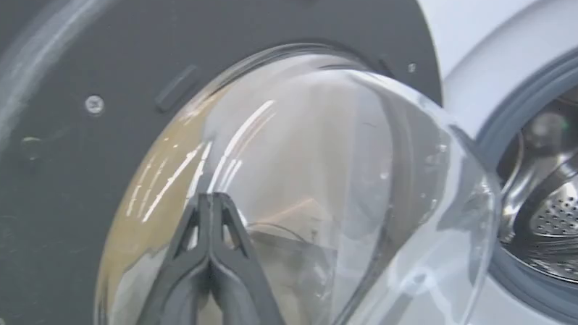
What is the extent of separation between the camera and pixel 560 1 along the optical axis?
1.259ft

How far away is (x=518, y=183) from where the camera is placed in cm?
46.1

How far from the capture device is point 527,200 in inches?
18.37

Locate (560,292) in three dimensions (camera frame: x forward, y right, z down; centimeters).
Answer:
(46.6, 32.0, 15.5)

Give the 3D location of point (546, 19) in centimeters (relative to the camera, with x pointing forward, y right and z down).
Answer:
(39.3, 24.8, -13.9)

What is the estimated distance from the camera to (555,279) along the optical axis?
47.3 cm

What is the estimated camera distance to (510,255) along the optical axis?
1.540 ft

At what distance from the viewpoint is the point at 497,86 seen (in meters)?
0.424

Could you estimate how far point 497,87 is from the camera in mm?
425

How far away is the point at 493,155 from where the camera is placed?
0.440 meters

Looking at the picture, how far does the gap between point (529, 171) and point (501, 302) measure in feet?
0.554

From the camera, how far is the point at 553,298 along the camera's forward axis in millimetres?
464

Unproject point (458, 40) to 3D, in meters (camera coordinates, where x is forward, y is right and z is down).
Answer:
(0.410, 0.173, -0.127)
